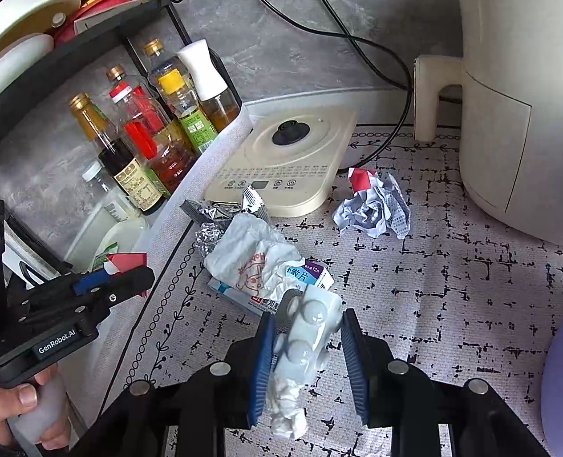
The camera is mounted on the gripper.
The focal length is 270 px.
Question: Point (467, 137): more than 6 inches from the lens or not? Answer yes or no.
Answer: Yes

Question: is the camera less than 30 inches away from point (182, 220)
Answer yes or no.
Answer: Yes

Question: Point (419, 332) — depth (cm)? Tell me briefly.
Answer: From the lens, point (419, 332) is about 18.2 centimetres away.

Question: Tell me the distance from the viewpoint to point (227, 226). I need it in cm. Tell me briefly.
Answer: Looking through the camera, point (227, 226) is about 28.7 centimetres away.

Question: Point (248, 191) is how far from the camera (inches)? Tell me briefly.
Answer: The camera is separated from point (248, 191) by 10.9 inches.

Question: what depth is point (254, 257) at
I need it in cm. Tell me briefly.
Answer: Point (254, 257) sits 24.1 centimetres from the camera.

